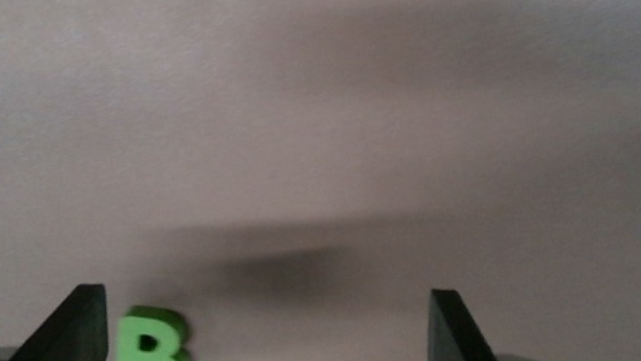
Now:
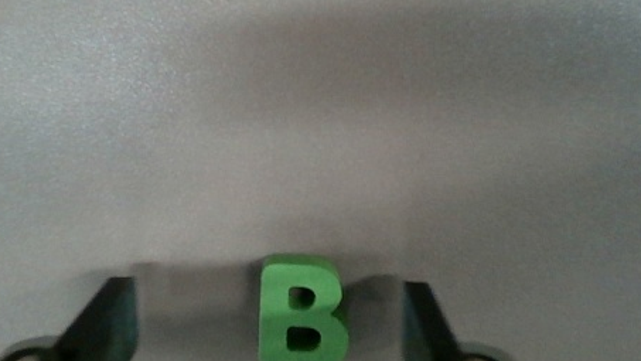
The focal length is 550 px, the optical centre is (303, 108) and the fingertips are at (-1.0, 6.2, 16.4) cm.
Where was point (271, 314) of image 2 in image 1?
[125, 354]
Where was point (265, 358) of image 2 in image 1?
out of view
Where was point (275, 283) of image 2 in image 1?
[127, 331]
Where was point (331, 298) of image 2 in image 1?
[171, 345]
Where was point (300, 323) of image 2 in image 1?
out of view
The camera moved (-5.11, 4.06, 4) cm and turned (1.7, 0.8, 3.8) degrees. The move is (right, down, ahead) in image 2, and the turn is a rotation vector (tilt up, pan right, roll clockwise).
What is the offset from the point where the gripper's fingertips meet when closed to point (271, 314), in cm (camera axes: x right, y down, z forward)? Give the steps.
In image 1: (125, 354)
Lens distortion: small
Corrected for the turn = (125, 354) rotated by (-1.7, -0.8, -3.8) degrees = (131, 387)
Parallax in x = 131 - 271 = -140 px
Pixels from centre = 131 - 303 = -172 px
Depth = (focal length * move right - pixels from centre * move ahead) / parallax = (550 * (-5.11) - (-172) * 4) / (-140) = (-2810.5 - (-688)) / (-140) = -2122.5 / (-140) = 15.2 cm
Right of the camera = (x - centre x) * depth / focal length = (271 - 303) * 15.2 / 550 = -0.9 cm
Down from the camera = (y - centre y) * depth / focal length = (314 - 108) * 15.2 / 550 = 5.7 cm
From the fingertips = (right, down, depth) - fingertips = (-0.9, 5.7, 15.2) - (-1.0, 6.2, 16.4) = (0.1, -0.5, -1.2) cm
Between the fingers? yes
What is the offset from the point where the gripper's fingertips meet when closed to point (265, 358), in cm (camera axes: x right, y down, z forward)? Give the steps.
In image 1: out of view, so can't triangulate
Depth by eye ≈ 15.2 cm
Right of the camera = (x - centre x) * depth / focal length = (265 - 303) * 15.2 / 550 = -1.1 cm
Down from the camera = (y - centre y) * depth / focal length = (358 - 108) * 15.2 / 550 = 6.9 cm
From the fingertips = (right, down, depth) - fingertips = (-1.1, 6.9, 15.2) - (-1.0, 6.2, 16.4) = (-0.1, 0.7, -1.2) cm
Between the fingers? yes
